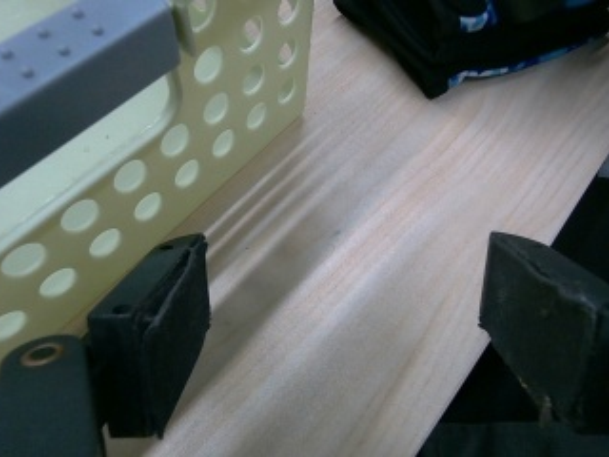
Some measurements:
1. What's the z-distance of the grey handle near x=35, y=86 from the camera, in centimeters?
The depth is 5.9 cm.
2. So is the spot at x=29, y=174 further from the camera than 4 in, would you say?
Yes
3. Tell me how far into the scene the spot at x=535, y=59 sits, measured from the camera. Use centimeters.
Somewhere near 17.2 cm.
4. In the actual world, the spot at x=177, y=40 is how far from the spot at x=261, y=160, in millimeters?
Straight line: 81 mm.
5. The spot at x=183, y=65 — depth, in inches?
That's 3.7 in.
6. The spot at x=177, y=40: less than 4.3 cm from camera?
No
